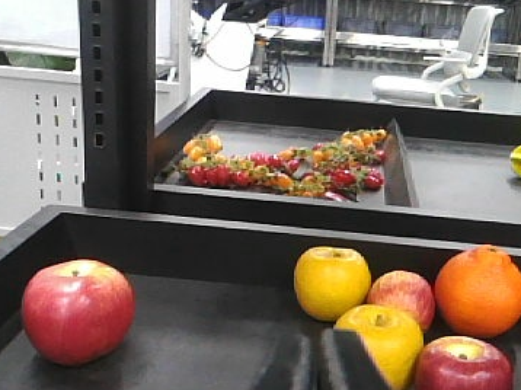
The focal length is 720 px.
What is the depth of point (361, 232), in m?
0.91
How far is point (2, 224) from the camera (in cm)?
158.4
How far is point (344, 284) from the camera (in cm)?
73.5
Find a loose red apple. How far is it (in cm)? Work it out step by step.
Position in the image: (463, 386)
Opposite edges: (415, 387), (512, 387)
Size in pixels = 512 - 415 = 97 px
Real size: about 7.8 cm
Distance from the camera = focal length * real size / size in pixels = 720 * 7.8 / 97 = 57.9 cm
